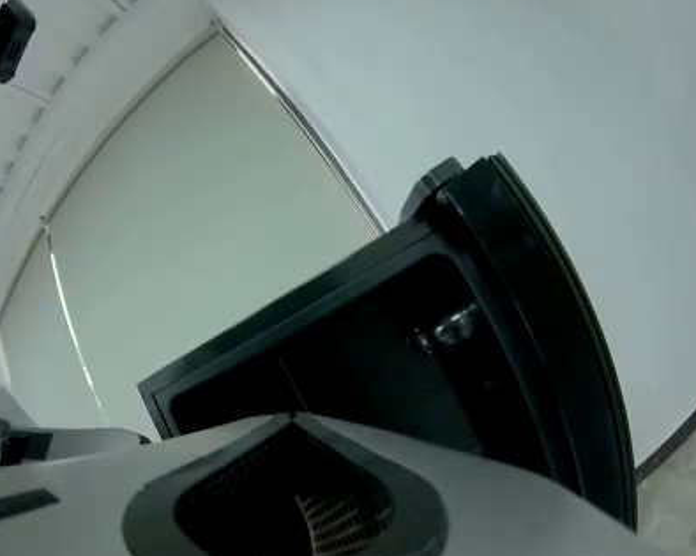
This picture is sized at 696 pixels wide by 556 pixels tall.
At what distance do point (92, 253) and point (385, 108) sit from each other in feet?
5.023

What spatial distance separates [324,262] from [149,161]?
1.011m

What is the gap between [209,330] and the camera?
2.973 ft

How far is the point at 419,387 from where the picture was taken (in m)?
0.479

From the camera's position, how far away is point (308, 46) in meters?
0.696

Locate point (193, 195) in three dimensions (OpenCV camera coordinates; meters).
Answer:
(-0.622, -0.353, 0.957)

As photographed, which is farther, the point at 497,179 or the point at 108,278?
the point at 108,278

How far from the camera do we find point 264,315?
212mm

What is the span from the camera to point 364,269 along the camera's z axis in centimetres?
20.9

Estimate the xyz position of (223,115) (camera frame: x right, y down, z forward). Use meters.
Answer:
(-0.504, -0.710, 0.968)

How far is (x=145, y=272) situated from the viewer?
0.966 metres

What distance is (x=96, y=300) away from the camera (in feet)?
3.301

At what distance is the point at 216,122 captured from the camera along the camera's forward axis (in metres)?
0.969

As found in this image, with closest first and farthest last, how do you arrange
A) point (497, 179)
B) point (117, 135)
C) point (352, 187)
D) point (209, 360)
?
point (497, 179) → point (209, 360) → point (352, 187) → point (117, 135)

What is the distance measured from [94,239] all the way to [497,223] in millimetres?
1682

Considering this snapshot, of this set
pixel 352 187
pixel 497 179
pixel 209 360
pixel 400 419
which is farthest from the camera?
pixel 352 187

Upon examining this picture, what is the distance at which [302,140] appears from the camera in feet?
2.999

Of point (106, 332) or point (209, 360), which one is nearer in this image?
point (209, 360)

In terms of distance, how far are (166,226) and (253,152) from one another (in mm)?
488

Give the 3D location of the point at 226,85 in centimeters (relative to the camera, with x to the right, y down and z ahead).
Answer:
(-50.4, -88.2, 97.9)

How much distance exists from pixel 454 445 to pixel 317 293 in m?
0.459

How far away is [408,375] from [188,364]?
0.390m

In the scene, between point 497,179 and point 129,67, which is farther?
point 129,67
